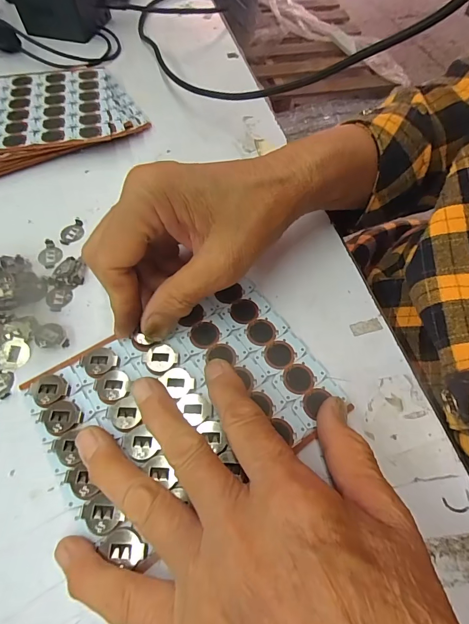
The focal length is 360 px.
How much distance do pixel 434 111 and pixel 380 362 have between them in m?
0.18

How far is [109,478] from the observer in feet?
0.54

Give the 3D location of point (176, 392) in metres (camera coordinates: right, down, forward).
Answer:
(-0.032, 0.045, 0.201)

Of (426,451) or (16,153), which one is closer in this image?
(426,451)

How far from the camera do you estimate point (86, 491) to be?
174mm

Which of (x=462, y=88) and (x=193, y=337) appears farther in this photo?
(x=462, y=88)

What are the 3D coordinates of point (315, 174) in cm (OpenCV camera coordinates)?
(4.5, -7.7, 20.1)

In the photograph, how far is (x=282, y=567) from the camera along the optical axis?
117 mm

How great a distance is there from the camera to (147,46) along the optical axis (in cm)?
40.1

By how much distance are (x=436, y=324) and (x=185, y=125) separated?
279mm

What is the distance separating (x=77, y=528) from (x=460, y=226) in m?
0.25

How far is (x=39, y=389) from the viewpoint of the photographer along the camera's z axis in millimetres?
200

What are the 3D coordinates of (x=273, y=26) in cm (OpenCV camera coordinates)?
(19.8, -147.4, 185.2)

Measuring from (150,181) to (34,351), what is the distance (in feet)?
0.41

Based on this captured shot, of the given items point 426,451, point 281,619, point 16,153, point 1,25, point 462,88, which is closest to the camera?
point 281,619

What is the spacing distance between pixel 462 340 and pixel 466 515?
0.09 metres

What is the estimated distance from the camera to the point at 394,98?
0.849 ft

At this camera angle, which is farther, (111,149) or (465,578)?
(111,149)

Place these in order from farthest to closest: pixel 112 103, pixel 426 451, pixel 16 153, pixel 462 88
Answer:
pixel 112 103
pixel 16 153
pixel 462 88
pixel 426 451

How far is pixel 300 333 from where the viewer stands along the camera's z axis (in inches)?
8.90

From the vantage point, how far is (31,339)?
0.718 ft

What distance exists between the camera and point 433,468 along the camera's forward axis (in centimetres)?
18.9
